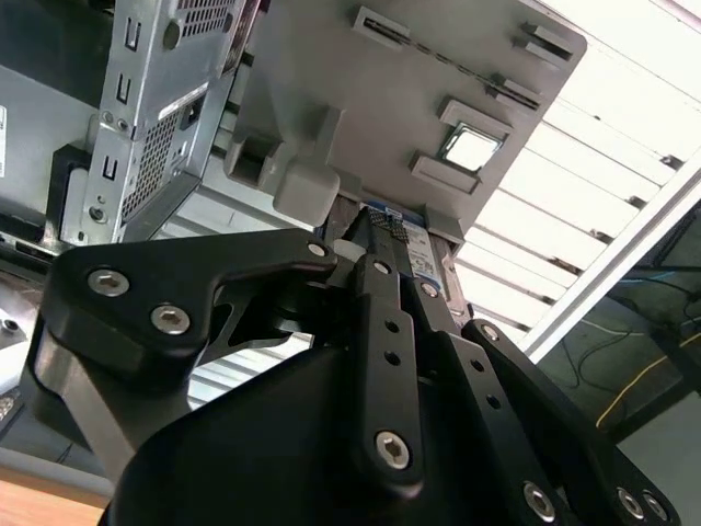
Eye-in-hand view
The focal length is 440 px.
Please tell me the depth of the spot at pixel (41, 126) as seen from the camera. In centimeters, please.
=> about 19.9 cm
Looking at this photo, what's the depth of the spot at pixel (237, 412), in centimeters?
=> about 6.6 cm
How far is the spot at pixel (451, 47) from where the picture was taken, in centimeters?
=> about 30.9 cm
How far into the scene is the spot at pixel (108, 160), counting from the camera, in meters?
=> about 0.193 m
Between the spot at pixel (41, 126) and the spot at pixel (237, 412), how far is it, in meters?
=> about 0.202 m
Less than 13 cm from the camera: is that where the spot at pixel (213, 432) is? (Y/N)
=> Y
